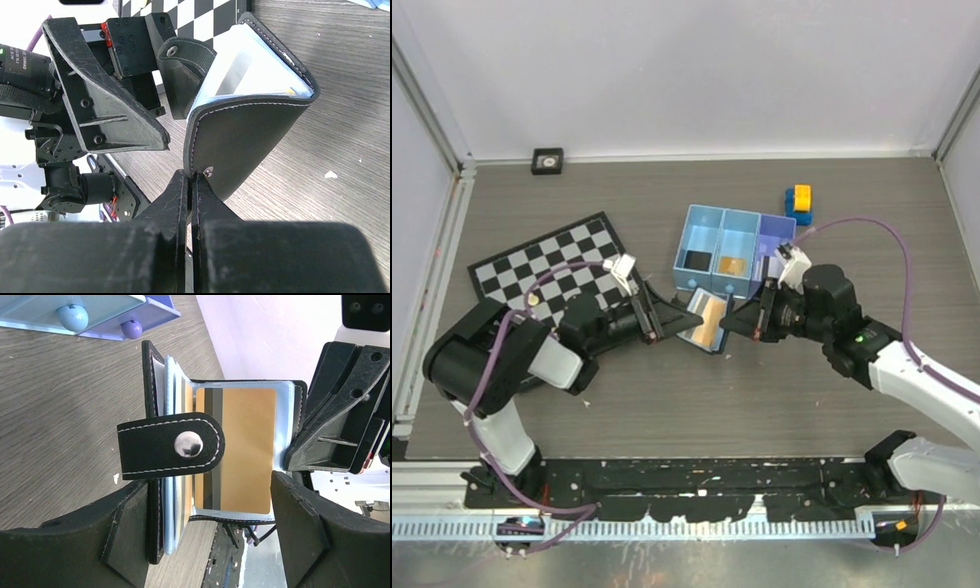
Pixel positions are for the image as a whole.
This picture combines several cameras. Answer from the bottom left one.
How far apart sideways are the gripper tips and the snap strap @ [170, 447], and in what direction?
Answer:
0.6 inches left.
